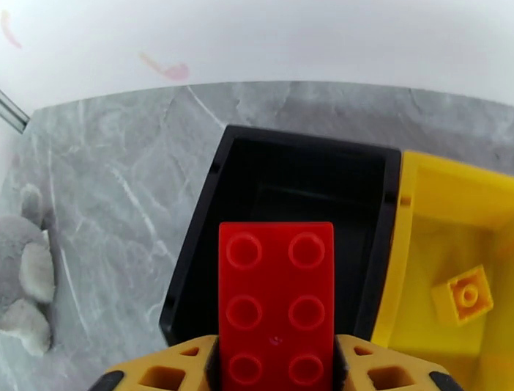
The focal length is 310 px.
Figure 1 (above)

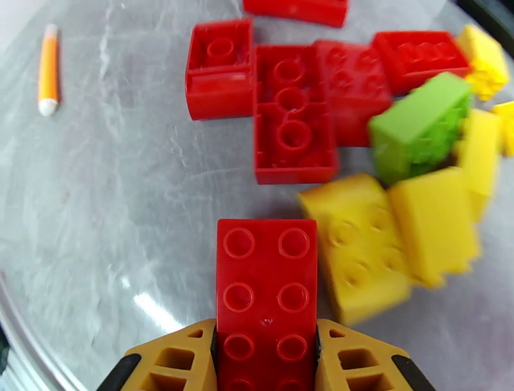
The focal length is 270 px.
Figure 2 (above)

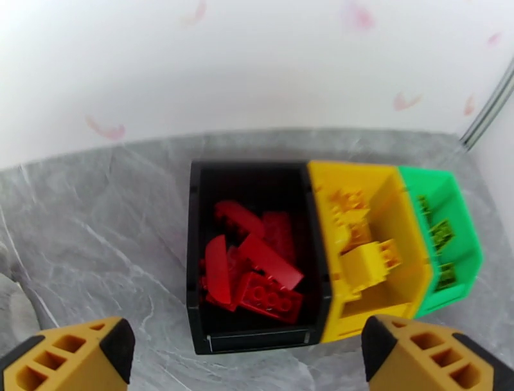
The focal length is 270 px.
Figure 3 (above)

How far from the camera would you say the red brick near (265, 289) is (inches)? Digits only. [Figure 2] 2.9
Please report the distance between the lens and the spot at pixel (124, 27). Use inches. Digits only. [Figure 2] 6.1
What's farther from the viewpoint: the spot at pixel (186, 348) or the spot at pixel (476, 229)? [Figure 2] spot at pixel (476, 229)
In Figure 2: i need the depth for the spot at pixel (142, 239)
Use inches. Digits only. 4.8
